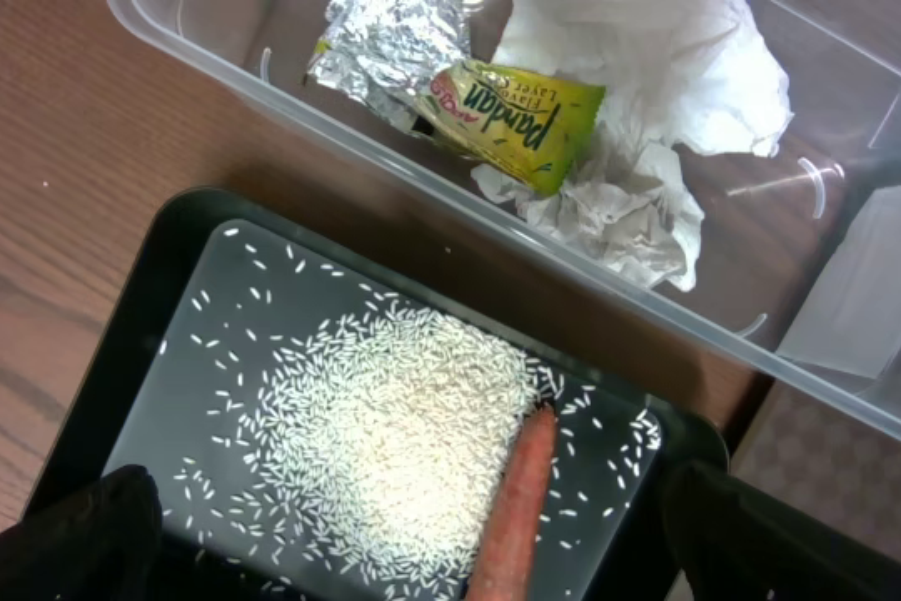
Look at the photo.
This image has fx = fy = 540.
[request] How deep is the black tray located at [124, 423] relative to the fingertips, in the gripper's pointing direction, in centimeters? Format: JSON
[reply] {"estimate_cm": 13.9}
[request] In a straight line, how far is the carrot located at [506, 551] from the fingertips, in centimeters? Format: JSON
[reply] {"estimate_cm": 18.2}
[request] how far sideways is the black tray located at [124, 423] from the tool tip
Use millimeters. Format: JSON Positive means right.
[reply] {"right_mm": -138}
